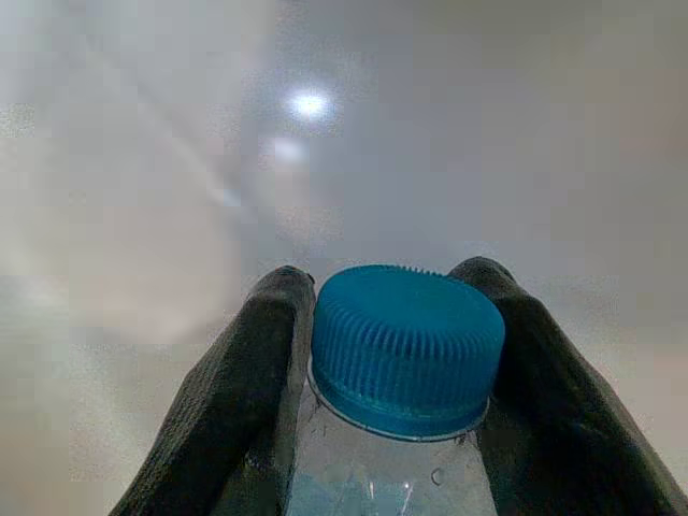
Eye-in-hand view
Input: Guess how far pixel (313, 370) is from the lens. Give it in inches.
Output: 2.9
Input: For this image, determine the depth of pixel (401, 413). Give it in inches.
Output: 2.6
Input: Based on this photo, what's the distance between pixel (541, 427) and pixel (500, 353)? Give it in inches.
Output: 0.5
Input: distance from camera to pixel (446, 344)? Give it in inches.
Output: 2.5
Input: distance pixel (548, 432) and pixel (380, 366)
Give it in inches.
Output: 1.0
Input: distance camera pixel (380, 366)
Give it in inches.
Output: 2.5
